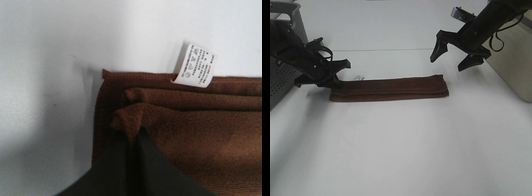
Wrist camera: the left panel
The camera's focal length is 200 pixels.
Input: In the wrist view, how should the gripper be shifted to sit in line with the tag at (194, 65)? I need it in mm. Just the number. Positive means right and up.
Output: [+44, +39]
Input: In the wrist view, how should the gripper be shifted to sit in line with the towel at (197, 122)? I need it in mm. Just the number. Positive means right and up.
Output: [+43, +7]
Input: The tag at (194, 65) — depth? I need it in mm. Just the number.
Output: 137
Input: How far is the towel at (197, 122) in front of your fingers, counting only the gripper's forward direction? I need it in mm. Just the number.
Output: 11
